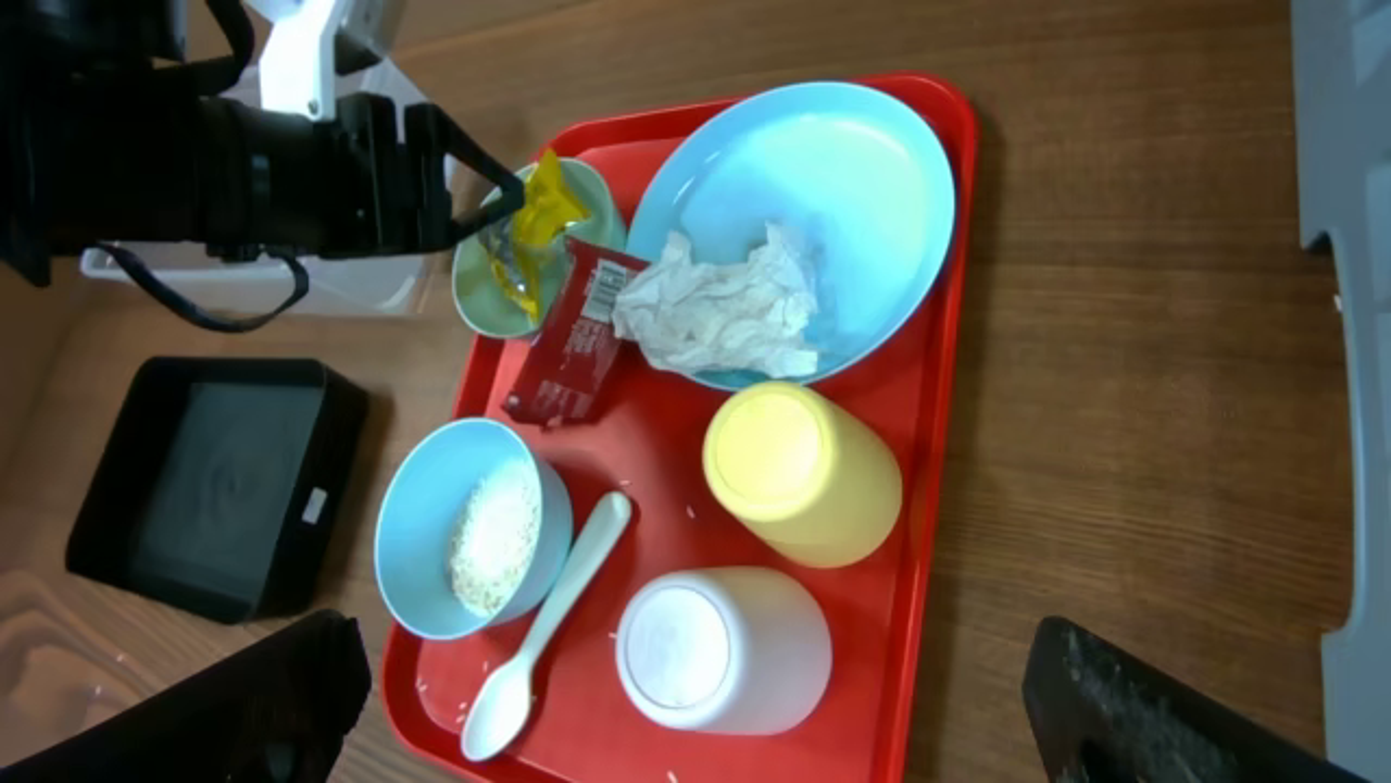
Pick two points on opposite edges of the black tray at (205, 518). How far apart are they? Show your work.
Real size ≈ 19.6 cm
Edges: (178, 605), (260, 359)
Size in pixels = √((260 - 178)² + (605 - 359)²) = 259 px
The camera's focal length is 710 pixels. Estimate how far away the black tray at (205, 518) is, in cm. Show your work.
Distance from the camera = focal length × real size / size in pixels = 710 × 19.6 / 259 = 53.7 cm
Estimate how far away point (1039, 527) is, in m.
0.303
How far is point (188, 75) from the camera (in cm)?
25.3
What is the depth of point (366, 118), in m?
0.286
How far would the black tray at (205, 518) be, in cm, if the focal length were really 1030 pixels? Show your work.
Distance from the camera = focal length × real size / size in pixels = 1030 × 19.6 / 259 = 77.9 cm
